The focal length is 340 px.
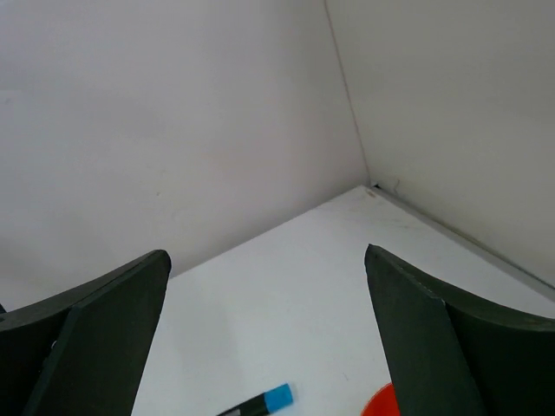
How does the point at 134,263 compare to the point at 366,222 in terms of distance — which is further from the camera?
the point at 366,222

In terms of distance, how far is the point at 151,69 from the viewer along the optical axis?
0.609m

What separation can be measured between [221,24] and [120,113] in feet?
0.803

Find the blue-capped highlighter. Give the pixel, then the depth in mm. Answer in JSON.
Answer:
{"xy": [265, 401], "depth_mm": 423}

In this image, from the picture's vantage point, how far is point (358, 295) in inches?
21.08

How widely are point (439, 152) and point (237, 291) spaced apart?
0.423m

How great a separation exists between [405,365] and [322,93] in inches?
27.25

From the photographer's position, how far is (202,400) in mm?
470

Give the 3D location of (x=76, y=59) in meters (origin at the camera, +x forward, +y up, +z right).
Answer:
(0.567, 0.253, -0.339)

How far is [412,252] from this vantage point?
572 mm

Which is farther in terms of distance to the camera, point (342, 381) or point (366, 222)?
point (366, 222)

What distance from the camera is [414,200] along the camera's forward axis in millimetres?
683

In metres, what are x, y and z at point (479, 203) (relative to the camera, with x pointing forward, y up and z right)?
(0.512, 0.011, 0.301)

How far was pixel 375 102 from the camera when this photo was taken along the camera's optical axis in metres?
0.657

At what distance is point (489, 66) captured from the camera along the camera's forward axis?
39.2cm

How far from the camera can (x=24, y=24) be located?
0.528 meters

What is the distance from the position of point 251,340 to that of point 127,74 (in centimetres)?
50.0

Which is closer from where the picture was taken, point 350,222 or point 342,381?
point 342,381
